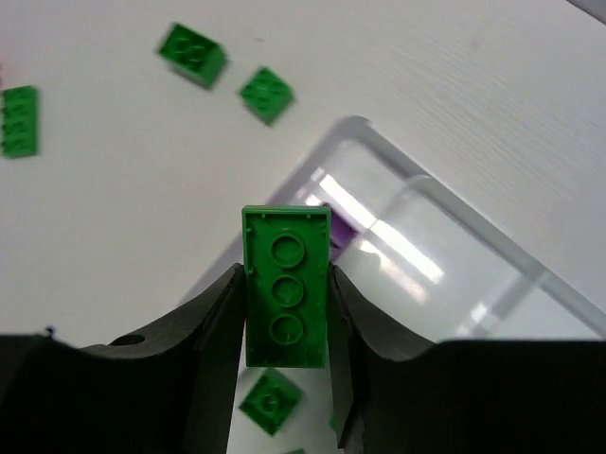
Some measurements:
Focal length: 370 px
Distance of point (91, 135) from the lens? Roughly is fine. 33 cm.
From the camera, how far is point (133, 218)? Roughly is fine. 32 cm.
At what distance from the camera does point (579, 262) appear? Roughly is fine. 26 cm.
